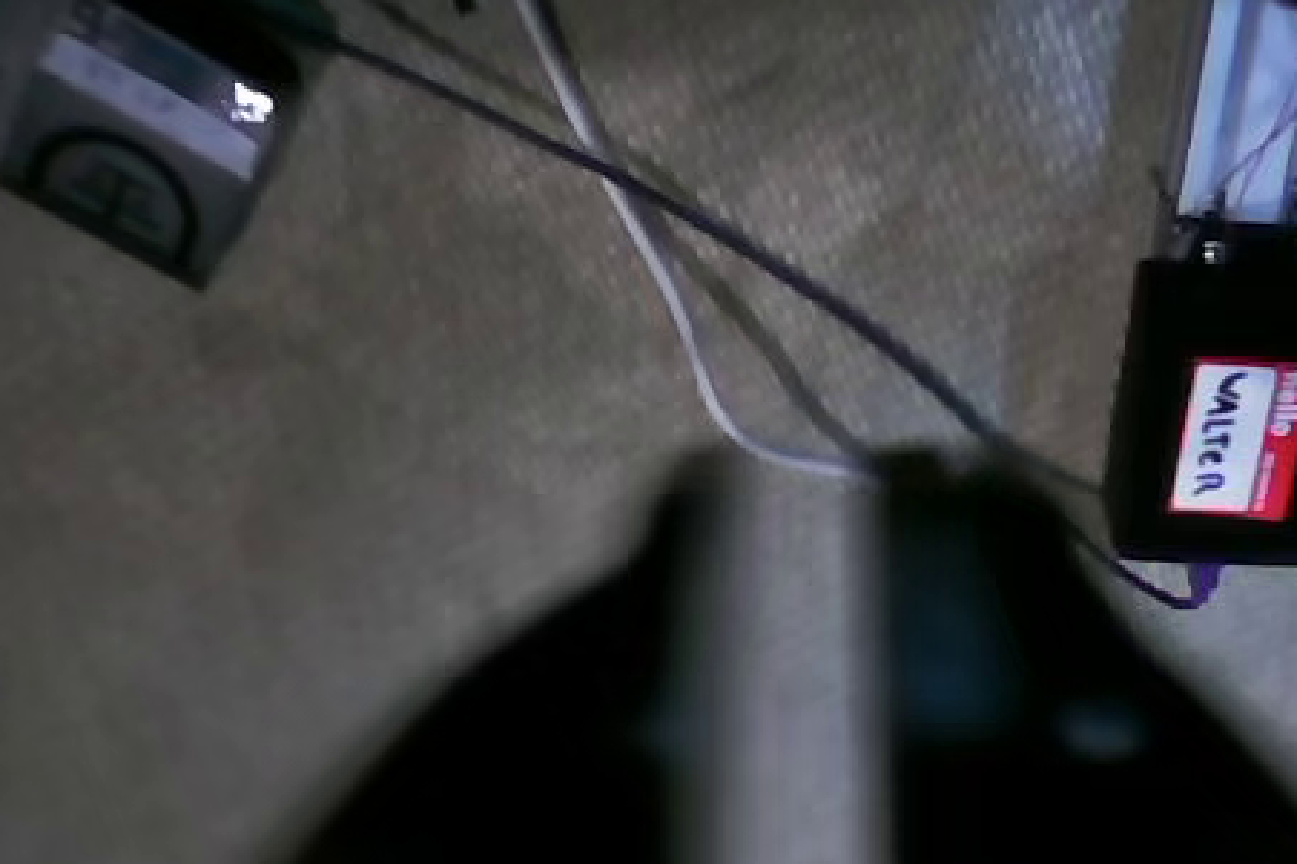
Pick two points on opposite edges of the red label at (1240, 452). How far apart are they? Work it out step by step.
Physical span: about 7.3 cm
Endpoints: (1228, 518), (1257, 360)
Span in the image = sqrt((1257 - 1228)^2 + (518 - 360)^2) = 161 px
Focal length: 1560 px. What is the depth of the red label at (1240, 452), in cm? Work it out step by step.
Depth = focal length * physical span / span in the image = 1560 * 7.3 / 161 = 70.7 cm
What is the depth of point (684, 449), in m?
0.790
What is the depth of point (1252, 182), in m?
0.652
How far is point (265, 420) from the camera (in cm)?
79.0
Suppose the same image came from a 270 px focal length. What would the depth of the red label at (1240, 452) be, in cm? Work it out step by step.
Depth = focal length * physical span / span in the image = 270 * 7.3 / 161 = 12.2 cm
